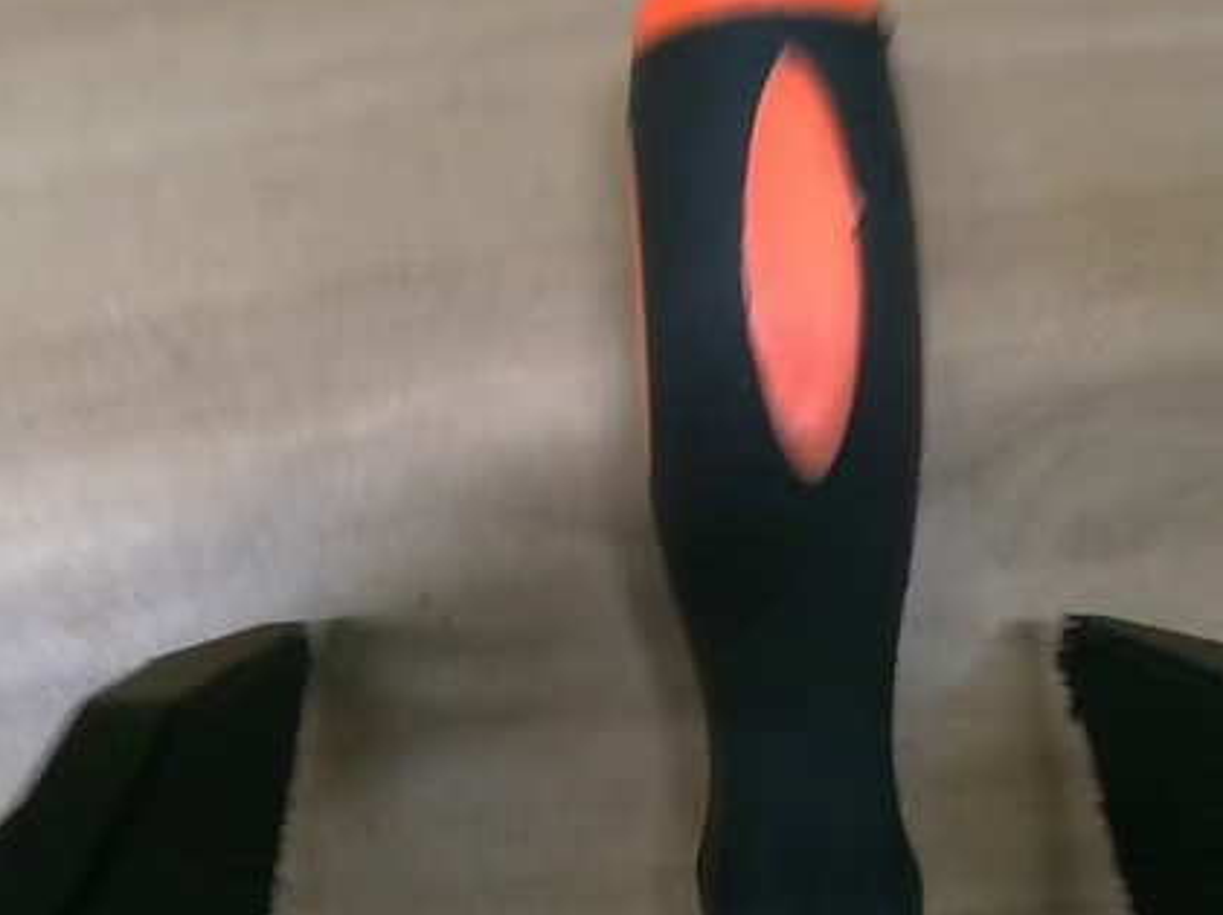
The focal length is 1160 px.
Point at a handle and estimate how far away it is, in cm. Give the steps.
Position in the image: (788, 431)
Edges: (652, 451), (919, 430)
Span in the image = sqrt((919 - 652)^2 + (451 - 430)^2) = 268 px
Actual span ≈ 2.2 cm
Distance = focal length * actual span / span in the image = 1160 * 2.2 / 268 = 9.5 cm
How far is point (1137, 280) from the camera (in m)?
0.114
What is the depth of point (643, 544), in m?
0.111
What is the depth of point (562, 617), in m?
0.110
